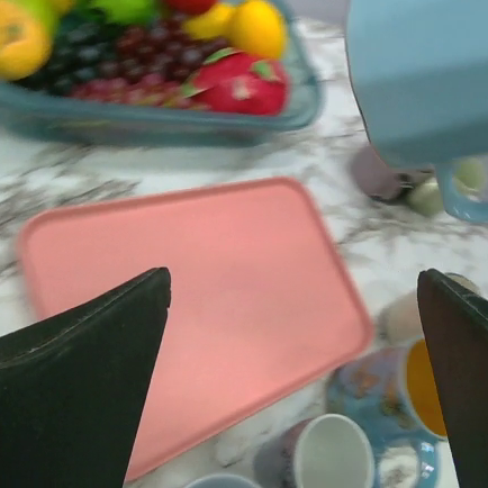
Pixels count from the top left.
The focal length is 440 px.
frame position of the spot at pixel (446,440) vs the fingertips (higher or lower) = lower
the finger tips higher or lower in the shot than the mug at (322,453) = higher
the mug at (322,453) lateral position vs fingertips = 1.5 cm to the right
